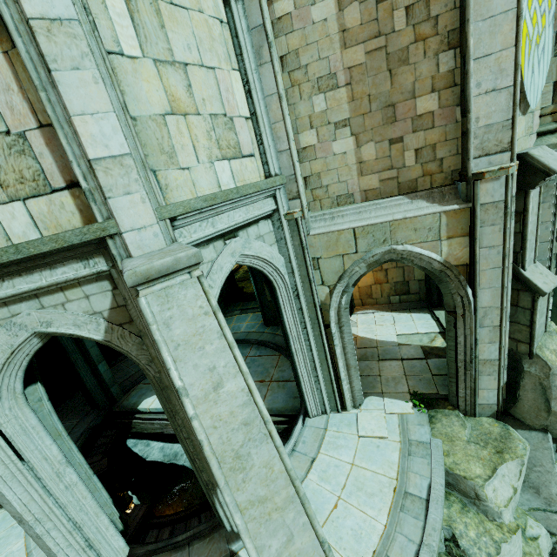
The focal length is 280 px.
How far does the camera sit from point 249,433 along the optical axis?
10.7ft

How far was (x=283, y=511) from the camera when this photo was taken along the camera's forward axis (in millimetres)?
3162

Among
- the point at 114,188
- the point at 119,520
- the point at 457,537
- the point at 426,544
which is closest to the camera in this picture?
the point at 114,188

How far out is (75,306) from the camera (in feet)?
14.2

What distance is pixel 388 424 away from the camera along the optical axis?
789 cm

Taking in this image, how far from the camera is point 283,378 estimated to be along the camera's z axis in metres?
10.8

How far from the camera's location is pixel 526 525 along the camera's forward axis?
6.87 m

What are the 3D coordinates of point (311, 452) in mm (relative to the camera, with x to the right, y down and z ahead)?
(896, 4792, 7648)

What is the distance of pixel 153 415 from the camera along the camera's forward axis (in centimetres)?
1087

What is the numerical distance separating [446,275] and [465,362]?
251cm

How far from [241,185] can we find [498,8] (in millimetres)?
5149

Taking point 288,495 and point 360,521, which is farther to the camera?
point 360,521

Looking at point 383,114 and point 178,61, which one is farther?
point 383,114

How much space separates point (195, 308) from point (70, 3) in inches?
146

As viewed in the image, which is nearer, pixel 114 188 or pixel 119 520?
pixel 114 188

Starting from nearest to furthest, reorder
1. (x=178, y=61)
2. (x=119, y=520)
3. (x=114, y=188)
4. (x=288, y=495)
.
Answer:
1. (x=288, y=495)
2. (x=114, y=188)
3. (x=178, y=61)
4. (x=119, y=520)

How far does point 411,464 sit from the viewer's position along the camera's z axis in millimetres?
6773

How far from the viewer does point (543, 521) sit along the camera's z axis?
7.00m

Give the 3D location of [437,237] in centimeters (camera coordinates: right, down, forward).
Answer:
(352, -92, 618)

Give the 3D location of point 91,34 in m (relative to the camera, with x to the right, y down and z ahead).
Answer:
(-2.26, -2.95, 3.37)

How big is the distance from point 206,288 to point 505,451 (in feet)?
26.4

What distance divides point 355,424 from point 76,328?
7.46 meters

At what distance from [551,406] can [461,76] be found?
299 inches
